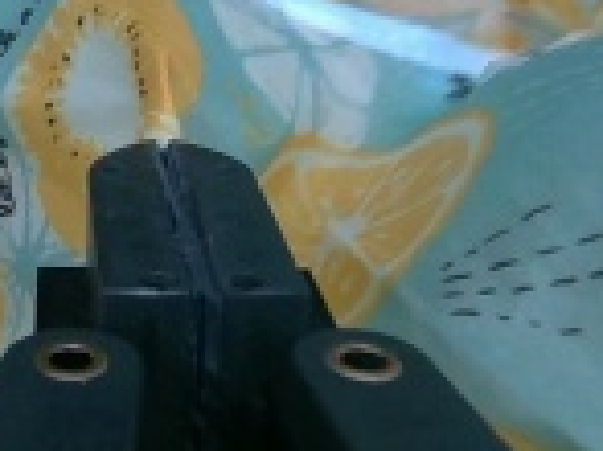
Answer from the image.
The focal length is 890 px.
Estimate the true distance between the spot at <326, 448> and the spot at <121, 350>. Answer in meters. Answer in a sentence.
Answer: The estimated distance from the spot at <121, 350> to the spot at <326, 448> is 0.018 meters.
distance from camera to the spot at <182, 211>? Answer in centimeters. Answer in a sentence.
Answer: The spot at <182, 211> has a depth from the camera of 9.6 centimeters.
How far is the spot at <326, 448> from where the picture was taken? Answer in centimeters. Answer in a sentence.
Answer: The spot at <326, 448> appears at a camera distance of 6.7 centimeters.
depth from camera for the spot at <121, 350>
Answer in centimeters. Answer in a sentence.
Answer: The spot at <121, 350> is at a depth of 7.2 centimeters.
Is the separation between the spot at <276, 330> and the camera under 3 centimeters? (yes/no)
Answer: no
